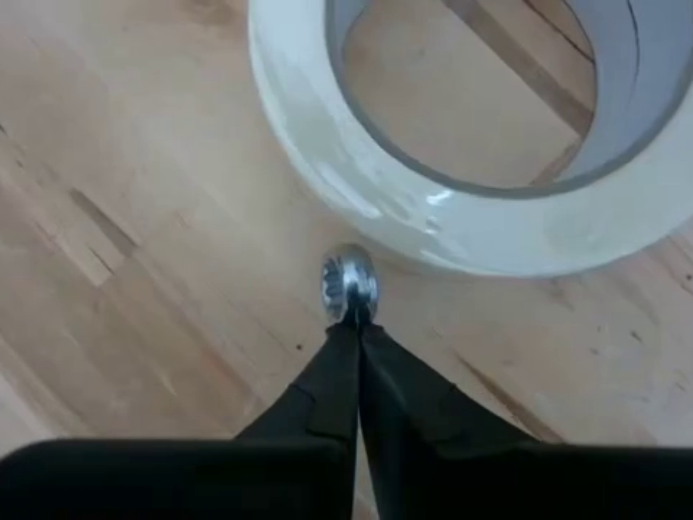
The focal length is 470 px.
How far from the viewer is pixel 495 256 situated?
98 mm

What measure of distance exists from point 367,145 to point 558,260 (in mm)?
47

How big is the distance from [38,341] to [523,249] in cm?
13.6

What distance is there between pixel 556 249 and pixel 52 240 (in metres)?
0.137

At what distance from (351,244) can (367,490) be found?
0.071 meters

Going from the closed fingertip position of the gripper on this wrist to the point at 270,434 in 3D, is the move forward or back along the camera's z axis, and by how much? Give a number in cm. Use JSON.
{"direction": "back", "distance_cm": 5.2}

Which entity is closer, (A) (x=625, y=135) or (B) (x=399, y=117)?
(A) (x=625, y=135)

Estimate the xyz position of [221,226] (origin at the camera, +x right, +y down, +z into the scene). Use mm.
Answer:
(-37, -10, 136)

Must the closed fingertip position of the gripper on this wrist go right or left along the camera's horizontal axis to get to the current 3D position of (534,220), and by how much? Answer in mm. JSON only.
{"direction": "right", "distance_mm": 37}

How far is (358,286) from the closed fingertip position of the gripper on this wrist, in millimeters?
13

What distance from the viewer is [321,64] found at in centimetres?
9.5

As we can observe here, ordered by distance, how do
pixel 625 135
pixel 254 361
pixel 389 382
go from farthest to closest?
pixel 254 361 > pixel 625 135 > pixel 389 382

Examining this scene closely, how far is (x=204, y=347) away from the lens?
0.134m

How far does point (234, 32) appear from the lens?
13.8 centimetres

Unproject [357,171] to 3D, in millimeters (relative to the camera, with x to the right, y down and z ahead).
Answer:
(2, -18, 95)

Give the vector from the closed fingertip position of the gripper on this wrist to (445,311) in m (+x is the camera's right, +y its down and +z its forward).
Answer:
(0.026, -0.004, 0.028)

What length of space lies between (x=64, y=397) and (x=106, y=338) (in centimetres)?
2.2

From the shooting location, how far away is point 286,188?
0.137 meters

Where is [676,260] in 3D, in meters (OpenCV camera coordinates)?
(0.094, 0.000, 0.140)

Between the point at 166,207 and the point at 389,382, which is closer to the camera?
the point at 389,382

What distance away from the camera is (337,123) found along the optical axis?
0.311 feet

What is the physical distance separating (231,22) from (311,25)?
0.055 meters

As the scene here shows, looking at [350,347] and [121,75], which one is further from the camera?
[121,75]

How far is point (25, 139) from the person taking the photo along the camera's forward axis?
13.5 centimetres

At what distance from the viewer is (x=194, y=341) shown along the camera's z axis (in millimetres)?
134

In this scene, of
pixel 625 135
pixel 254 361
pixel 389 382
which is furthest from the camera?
pixel 254 361

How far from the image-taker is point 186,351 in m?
0.134
